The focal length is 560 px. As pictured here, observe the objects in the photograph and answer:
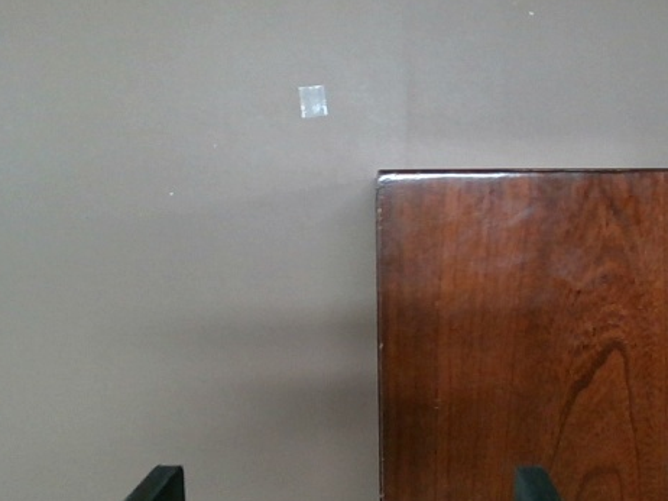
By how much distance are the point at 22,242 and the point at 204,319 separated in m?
0.193

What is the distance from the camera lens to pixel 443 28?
21.35 inches

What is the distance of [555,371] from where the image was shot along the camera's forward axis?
1.177 feet

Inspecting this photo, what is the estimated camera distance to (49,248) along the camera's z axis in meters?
0.582

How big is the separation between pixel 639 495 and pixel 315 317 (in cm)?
32.8

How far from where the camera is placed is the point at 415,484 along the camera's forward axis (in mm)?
370

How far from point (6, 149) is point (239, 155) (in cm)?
22.5

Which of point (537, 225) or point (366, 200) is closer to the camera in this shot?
point (537, 225)

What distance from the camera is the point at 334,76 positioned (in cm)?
55.2

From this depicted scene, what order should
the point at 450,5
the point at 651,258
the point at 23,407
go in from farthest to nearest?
the point at 23,407
the point at 450,5
the point at 651,258

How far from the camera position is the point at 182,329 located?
0.583 metres

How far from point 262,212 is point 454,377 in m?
0.282

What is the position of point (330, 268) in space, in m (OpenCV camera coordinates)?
(-0.003, 0.019, 0.570)

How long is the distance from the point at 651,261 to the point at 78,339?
53.1 cm

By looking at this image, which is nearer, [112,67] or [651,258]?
[651,258]

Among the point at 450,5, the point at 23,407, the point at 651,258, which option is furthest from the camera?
the point at 23,407

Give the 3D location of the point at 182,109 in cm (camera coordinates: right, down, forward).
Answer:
(-14.5, -13.6, 56.2)

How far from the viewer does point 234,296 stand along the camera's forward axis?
57.7 centimetres

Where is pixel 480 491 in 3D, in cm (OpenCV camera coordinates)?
(10.0, 16.5, 36.9)

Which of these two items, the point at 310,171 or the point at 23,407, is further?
the point at 23,407

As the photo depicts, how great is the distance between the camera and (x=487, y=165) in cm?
55.3

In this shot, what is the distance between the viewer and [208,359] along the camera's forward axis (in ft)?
1.918

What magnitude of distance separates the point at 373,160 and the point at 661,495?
0.375 metres
